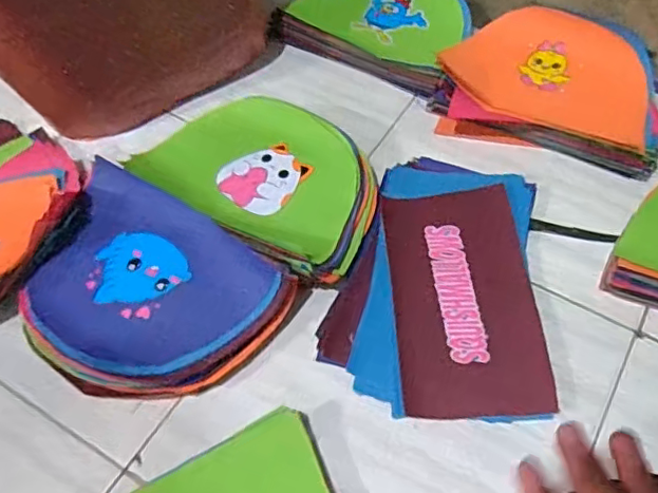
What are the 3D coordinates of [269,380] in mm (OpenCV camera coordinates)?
(-62, 144, 677)

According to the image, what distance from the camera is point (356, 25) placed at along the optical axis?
3.031ft

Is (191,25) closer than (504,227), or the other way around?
(504,227)

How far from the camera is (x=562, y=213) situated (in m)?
0.785

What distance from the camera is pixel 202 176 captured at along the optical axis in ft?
2.582

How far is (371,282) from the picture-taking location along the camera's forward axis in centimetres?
71.7

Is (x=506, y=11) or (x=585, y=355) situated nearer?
(x=585, y=355)

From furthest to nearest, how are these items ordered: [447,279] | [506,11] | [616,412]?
[506,11]
[447,279]
[616,412]

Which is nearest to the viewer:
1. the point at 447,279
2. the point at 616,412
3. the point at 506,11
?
the point at 616,412

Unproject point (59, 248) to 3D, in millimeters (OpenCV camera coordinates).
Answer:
(-308, 1, 748)

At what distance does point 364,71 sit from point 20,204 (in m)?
0.490

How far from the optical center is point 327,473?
0.621 metres

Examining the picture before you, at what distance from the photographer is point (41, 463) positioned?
27.55 inches

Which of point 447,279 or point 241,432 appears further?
point 447,279

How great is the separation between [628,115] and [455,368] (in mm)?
437

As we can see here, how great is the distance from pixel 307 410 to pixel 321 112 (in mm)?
448

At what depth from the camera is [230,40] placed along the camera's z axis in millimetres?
894

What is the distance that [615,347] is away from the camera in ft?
2.184

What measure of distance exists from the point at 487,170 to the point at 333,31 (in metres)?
0.322

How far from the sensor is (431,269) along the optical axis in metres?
0.723

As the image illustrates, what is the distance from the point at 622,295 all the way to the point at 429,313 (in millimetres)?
233

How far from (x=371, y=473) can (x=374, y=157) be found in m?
0.417

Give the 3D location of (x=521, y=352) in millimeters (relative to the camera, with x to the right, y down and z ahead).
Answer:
(213, 117, 662)
